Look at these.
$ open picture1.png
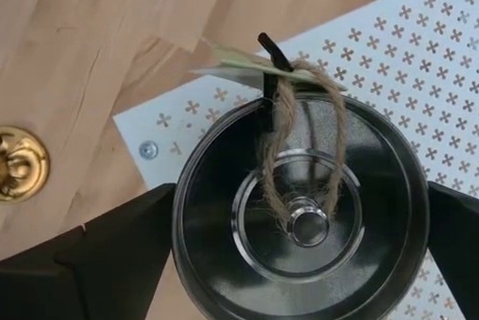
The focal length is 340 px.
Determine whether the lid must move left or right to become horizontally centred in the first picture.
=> left
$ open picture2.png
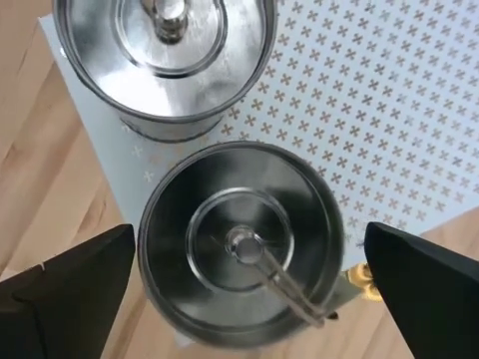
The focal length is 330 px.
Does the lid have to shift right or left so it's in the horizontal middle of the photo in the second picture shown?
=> right
